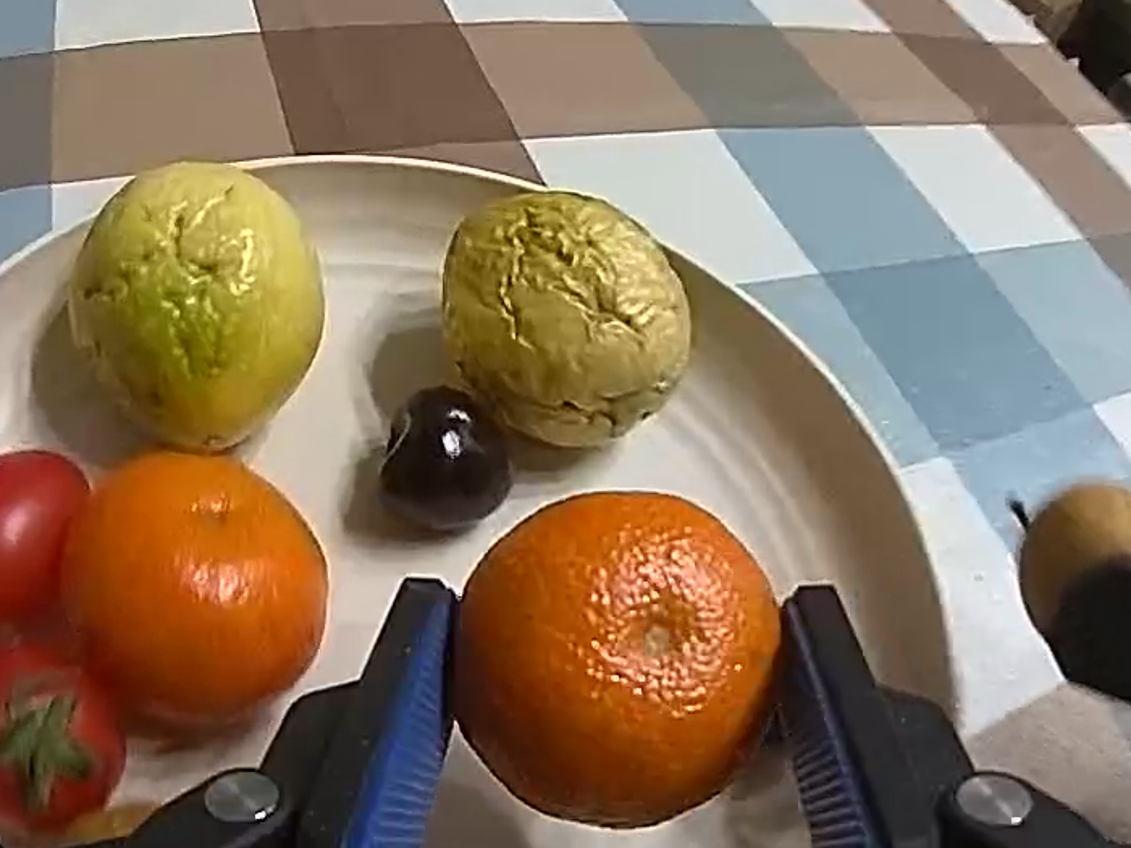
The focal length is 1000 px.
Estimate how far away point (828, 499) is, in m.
0.197
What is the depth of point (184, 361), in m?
0.150
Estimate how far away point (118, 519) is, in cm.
12.7
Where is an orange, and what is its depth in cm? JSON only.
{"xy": [621, 624], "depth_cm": 10.3}
